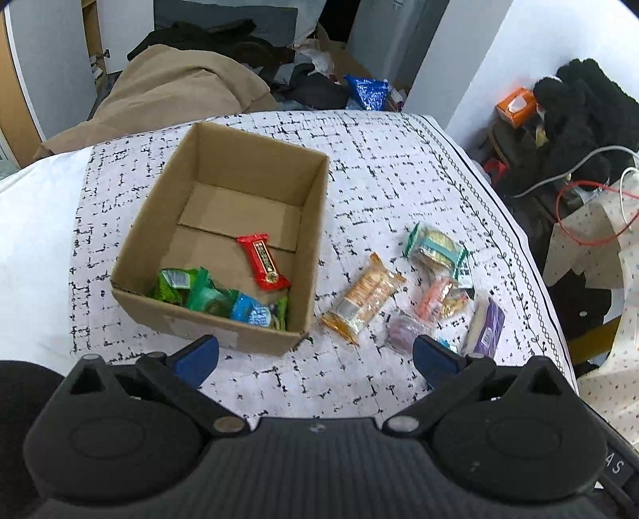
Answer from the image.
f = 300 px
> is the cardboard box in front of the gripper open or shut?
open at the top
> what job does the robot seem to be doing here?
packing snacks into a box
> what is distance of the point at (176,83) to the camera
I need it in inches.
21.9in.
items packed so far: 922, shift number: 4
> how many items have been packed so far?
922 items have been packed so far.
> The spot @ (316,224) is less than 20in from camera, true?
Yes.
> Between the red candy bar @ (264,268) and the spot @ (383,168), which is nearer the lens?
The red candy bar.
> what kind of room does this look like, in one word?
bedroom
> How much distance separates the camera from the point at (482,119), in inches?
32.2in.
